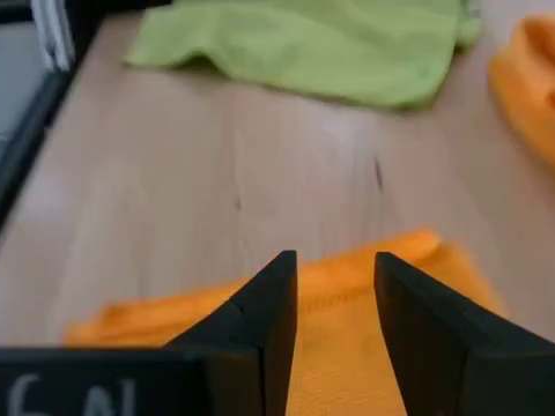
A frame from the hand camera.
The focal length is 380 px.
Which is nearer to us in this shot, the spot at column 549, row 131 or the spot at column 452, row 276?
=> the spot at column 452, row 276
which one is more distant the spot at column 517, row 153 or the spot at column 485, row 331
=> the spot at column 517, row 153
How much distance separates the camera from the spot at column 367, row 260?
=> 19.4 centimetres
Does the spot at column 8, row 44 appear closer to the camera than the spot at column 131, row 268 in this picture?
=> nope
